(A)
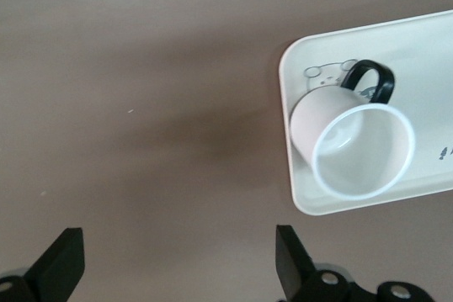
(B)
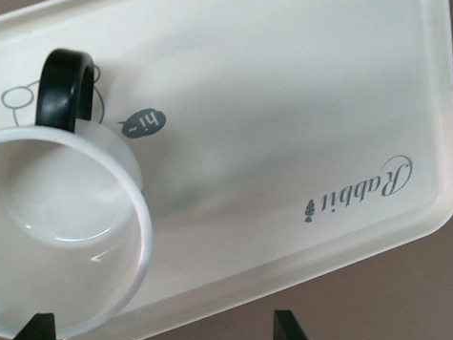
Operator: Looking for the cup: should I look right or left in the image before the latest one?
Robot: right
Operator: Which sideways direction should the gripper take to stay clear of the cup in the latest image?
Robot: right
